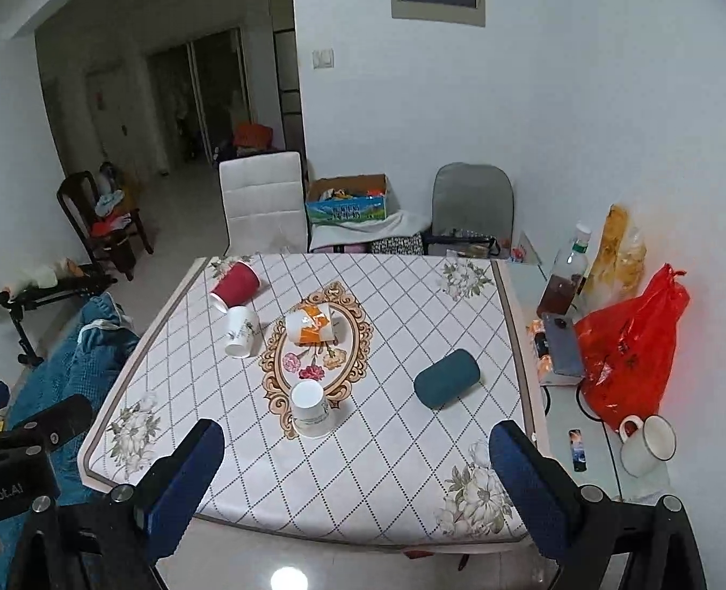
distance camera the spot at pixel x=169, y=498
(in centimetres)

6.7

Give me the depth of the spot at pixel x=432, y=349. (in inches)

27.5

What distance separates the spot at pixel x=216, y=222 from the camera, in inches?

101.6

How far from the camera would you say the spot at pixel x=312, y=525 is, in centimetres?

43.3

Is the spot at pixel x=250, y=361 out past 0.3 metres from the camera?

yes

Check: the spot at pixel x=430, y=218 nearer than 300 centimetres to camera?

yes

